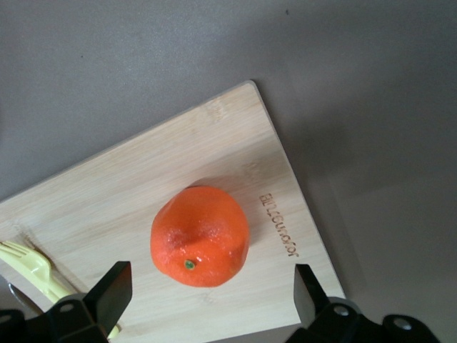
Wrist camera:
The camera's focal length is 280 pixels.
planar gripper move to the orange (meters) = left by 0.009, then up by 0.021
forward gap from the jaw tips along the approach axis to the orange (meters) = 0.016
